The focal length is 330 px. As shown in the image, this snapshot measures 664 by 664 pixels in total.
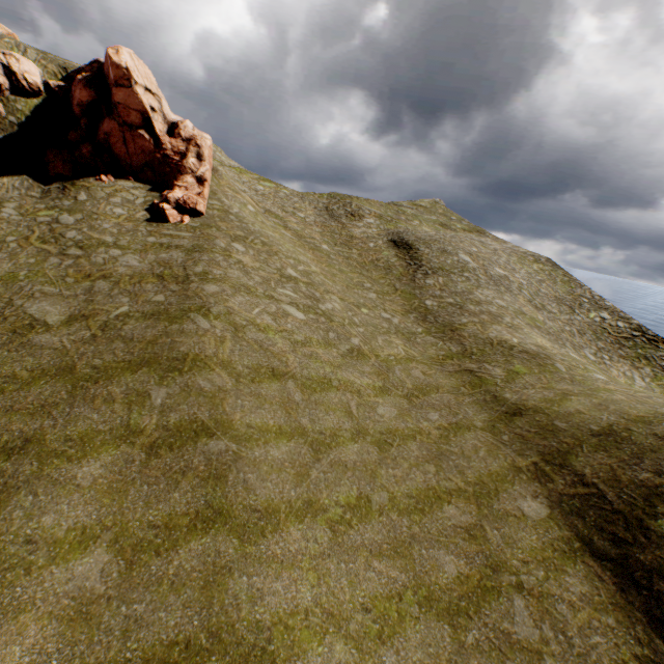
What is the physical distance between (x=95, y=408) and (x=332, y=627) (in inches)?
420

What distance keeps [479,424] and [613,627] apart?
26.7 ft

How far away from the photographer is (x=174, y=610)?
861cm

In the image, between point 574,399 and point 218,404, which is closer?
point 218,404

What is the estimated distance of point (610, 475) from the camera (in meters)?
13.3

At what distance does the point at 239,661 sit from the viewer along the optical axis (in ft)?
26.3

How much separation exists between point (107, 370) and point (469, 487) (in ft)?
51.1

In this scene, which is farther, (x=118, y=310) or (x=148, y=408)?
(x=118, y=310)

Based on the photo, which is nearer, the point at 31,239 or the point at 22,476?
the point at 22,476

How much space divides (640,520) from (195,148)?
109ft

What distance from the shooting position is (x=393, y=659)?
353 inches

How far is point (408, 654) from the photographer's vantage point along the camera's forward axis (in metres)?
9.16

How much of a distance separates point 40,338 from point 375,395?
1540cm

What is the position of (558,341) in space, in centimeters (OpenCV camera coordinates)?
(2044, 89, 2994)

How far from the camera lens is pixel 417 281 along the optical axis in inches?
1228

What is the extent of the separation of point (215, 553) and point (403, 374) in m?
13.3

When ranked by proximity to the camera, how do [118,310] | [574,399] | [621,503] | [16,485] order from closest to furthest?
[16,485] < [621,503] < [118,310] < [574,399]

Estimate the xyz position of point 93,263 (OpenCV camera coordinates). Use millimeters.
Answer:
(-12999, -3767, 18125)

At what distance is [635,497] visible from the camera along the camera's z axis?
488 inches

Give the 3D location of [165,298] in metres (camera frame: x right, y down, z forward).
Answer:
(-8.53, -1.73, 17.00)

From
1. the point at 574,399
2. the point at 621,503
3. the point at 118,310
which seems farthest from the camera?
the point at 574,399

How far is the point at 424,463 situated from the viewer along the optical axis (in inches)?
572

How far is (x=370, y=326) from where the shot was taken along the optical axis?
23484 millimetres
